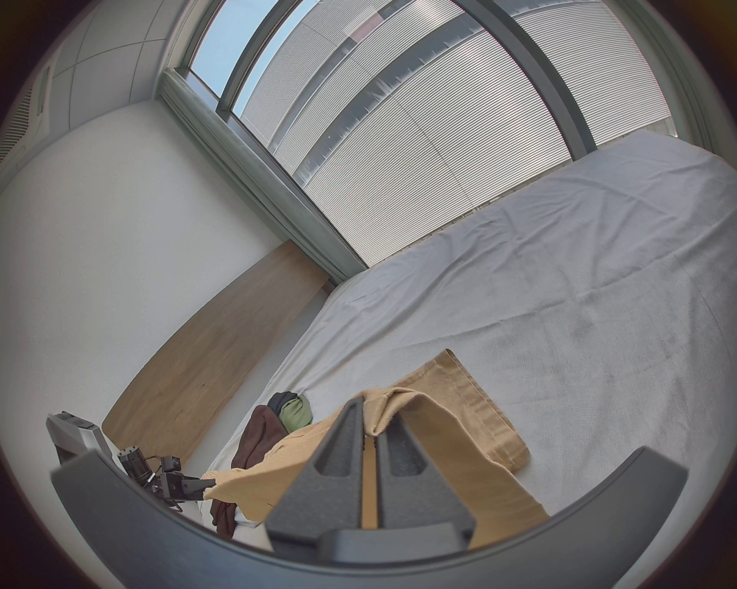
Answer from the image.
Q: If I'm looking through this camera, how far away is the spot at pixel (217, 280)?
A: Depth: 934 mm.
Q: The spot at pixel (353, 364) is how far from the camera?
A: I'd estimate 526 mm.
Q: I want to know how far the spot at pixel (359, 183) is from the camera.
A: I'd estimate 1017 mm.
